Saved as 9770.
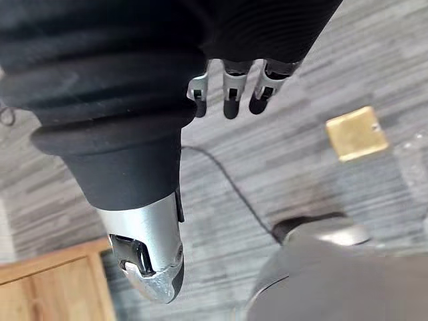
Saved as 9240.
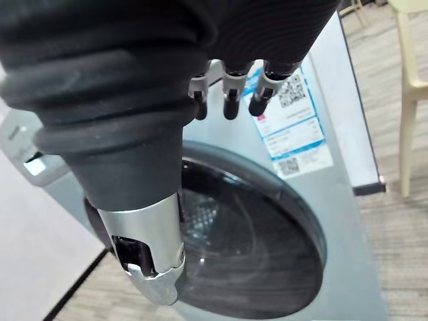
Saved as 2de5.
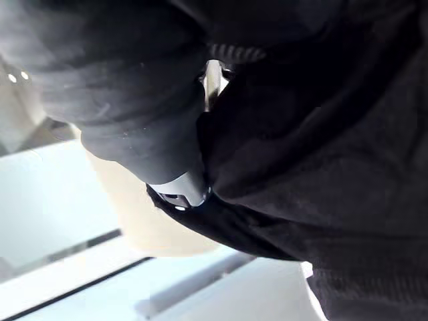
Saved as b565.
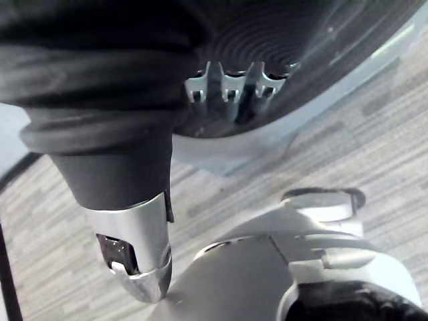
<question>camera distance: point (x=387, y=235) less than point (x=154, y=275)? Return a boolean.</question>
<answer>False</answer>
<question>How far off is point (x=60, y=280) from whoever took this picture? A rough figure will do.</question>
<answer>About 32 in</answer>
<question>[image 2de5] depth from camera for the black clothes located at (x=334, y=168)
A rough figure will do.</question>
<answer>About 3 in</answer>
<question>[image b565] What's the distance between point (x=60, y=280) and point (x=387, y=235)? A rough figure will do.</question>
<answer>About 43 in</answer>
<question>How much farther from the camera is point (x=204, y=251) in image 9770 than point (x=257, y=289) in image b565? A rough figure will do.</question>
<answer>21 in</answer>
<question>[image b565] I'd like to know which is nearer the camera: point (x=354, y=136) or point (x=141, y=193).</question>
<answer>Point (x=141, y=193)</answer>
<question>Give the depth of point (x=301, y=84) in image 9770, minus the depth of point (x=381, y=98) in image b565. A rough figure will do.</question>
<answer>4 in</answer>
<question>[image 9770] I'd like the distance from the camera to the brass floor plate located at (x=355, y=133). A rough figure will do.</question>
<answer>About 20 in</answer>
